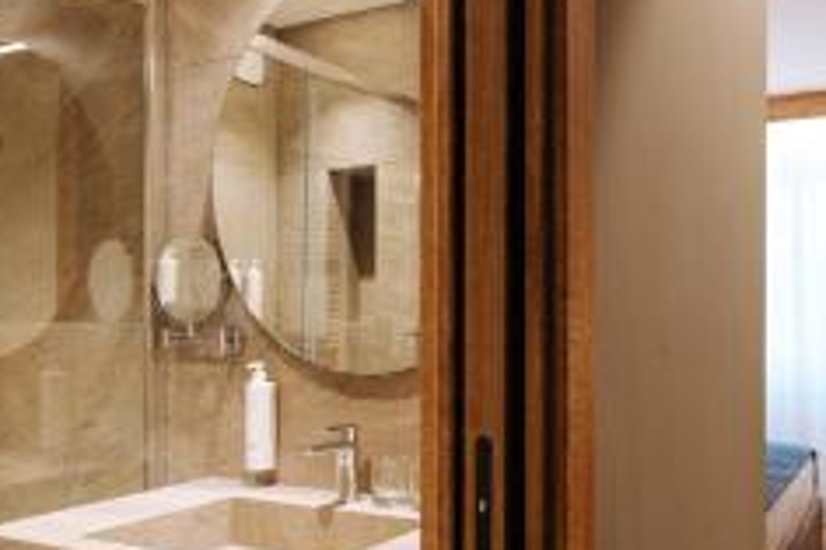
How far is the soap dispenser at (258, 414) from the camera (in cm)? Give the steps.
Edges: (260, 361), (260, 482)
True size ≈ 27.6 cm
Size in the image = 482 - 361 = 121 px
Focal length ≈ 880 px
Depth = focal length · true size / size in the image = 880 · 27.6 / 121 = 200.7 cm
